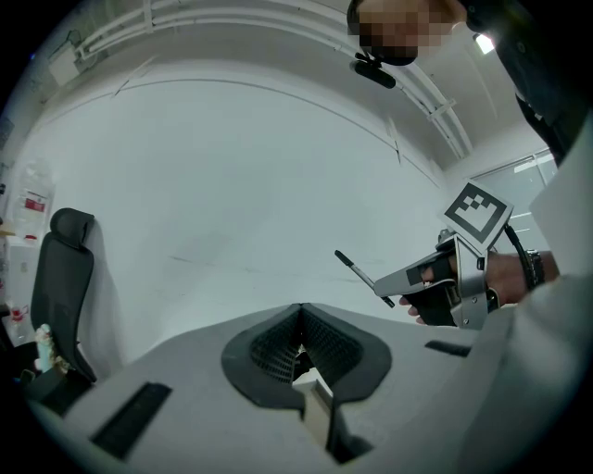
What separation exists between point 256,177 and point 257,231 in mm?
251

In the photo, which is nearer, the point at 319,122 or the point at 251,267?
the point at 251,267

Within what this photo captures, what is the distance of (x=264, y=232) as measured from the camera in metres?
0.563

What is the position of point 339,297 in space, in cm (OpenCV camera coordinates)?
(19.6, 29.9, 62.5)

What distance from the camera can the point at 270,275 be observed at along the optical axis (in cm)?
54.4

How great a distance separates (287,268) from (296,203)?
29.7 cm

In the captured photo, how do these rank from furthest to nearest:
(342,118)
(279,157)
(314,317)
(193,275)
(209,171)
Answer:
1. (342,118)
2. (279,157)
3. (209,171)
4. (193,275)
5. (314,317)

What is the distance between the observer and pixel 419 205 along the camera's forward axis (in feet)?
3.317

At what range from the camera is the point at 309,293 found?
584 millimetres

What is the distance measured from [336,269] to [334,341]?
60.5cm

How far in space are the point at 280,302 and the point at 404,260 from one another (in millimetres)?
859

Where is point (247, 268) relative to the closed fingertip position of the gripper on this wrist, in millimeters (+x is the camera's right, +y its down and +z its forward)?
(-207, 77, 412)

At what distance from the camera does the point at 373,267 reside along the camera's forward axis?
0.720 meters

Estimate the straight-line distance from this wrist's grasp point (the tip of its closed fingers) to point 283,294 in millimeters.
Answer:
484

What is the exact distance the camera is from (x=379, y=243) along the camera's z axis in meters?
0.759

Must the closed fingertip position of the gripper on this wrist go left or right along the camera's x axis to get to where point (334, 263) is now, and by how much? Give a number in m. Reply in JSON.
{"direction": "right", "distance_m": 0.164}

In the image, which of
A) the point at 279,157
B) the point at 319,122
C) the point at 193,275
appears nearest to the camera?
the point at 193,275

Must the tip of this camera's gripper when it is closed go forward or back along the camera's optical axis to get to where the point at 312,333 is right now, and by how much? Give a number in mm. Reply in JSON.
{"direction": "back", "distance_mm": 20}

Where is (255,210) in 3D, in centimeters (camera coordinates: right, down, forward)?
(-18.1, -10.5, 56.5)

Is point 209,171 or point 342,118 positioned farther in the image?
point 342,118

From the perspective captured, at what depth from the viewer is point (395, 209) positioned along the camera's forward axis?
862mm

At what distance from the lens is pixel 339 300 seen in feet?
2.048

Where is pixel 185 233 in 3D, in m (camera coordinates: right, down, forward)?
(-0.443, -0.008, 0.462)

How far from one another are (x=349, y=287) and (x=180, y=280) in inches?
29.50

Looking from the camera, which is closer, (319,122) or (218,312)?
(218,312)

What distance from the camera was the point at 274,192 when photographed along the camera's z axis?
0.604m

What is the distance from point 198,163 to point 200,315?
645mm
